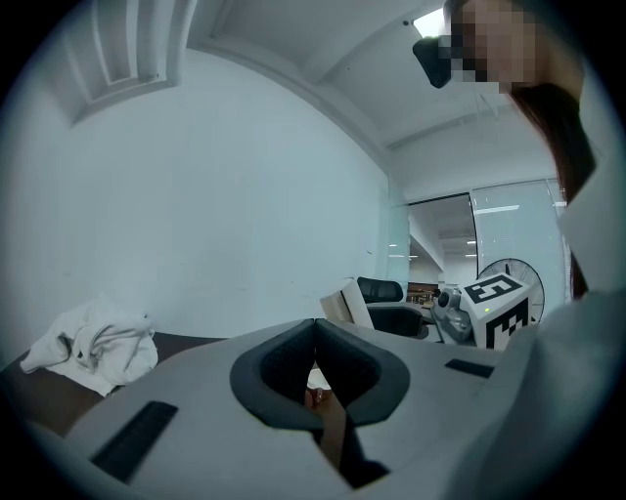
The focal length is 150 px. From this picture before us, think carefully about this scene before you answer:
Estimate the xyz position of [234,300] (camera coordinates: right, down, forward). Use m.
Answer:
(-0.394, 0.251, 0.653)

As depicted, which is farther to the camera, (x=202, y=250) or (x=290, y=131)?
(x=290, y=131)

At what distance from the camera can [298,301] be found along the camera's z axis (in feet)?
2.888

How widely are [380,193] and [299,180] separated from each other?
3.751 ft

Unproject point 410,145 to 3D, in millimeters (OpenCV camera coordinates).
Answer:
(1753, -1901, 2103)

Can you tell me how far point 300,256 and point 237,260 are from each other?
37.3 cm

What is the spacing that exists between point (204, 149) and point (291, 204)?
0.574 metres

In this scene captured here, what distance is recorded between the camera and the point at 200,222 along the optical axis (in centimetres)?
57.2

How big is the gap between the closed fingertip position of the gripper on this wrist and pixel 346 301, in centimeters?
4.1

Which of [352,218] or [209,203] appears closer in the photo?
[209,203]

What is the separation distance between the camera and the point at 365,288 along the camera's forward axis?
3.478ft

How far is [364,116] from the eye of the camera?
180.1 centimetres

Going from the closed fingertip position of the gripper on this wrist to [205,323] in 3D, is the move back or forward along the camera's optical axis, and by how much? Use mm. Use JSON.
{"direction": "forward", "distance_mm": 447}

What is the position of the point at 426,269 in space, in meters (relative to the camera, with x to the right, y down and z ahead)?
(4.344, 0.769, 4.901)

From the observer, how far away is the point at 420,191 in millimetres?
1945

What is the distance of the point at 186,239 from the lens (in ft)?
1.754

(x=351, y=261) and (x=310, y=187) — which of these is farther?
(x=351, y=261)

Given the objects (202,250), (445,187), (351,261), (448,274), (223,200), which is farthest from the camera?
(448,274)

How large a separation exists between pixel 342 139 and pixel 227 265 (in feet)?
4.912

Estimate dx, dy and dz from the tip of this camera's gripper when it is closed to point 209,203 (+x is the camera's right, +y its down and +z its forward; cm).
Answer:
(-50.5, -27.1, 49.0)

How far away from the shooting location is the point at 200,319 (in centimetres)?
54.3

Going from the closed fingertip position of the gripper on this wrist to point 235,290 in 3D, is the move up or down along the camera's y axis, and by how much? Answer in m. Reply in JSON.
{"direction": "down", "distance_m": 0.149}

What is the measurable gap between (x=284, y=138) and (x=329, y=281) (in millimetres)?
1058

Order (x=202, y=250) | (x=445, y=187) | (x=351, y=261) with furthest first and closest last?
(x=445, y=187) > (x=351, y=261) > (x=202, y=250)

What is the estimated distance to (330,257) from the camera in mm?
1060

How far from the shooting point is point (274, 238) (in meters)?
0.803

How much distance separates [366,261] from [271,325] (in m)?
0.996
